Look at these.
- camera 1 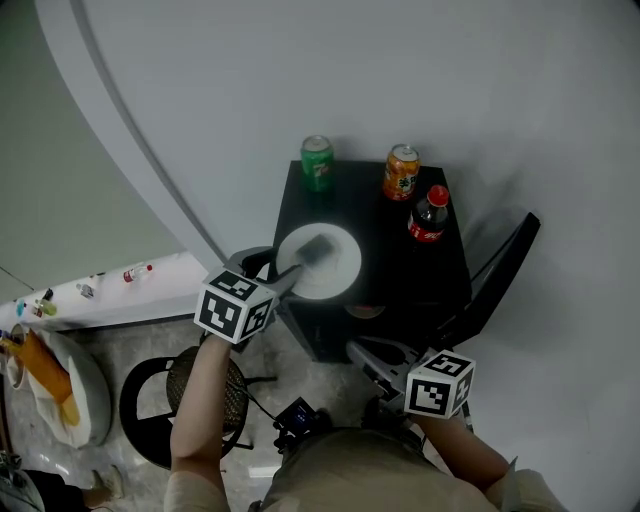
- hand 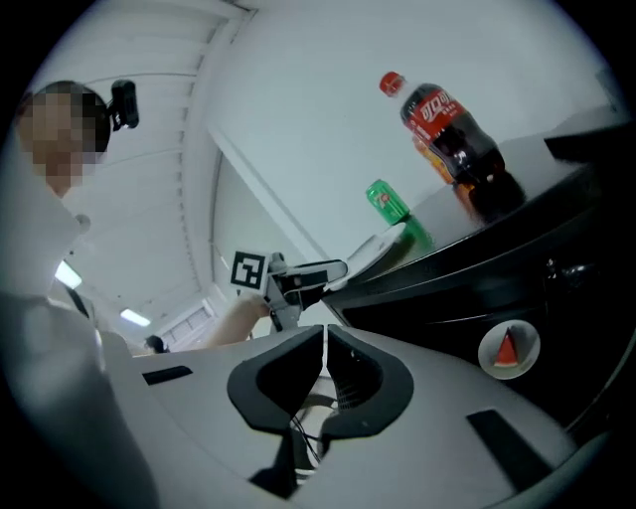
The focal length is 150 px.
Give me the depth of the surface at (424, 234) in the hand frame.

0.140 m

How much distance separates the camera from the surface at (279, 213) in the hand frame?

0.739 m

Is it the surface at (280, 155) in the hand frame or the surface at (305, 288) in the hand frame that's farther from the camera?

The surface at (280, 155) in the hand frame

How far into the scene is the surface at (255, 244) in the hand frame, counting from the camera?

1.300 m

